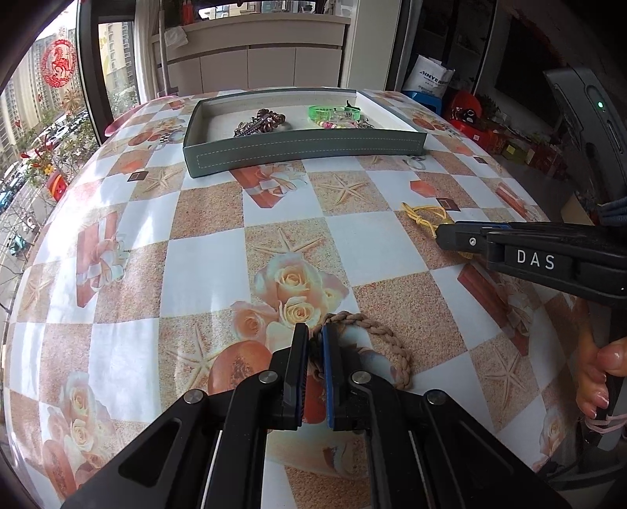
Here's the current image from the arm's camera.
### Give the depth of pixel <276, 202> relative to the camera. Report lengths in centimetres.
The depth is 19.6 cm.

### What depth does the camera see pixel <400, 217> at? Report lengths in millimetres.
Around 199 mm.

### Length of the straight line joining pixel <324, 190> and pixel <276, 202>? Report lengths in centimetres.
roughly 4.6 cm

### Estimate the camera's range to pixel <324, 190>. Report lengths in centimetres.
Around 21.1 cm.

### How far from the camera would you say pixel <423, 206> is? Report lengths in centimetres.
20.8 cm from the camera.

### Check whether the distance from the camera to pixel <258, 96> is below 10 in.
no

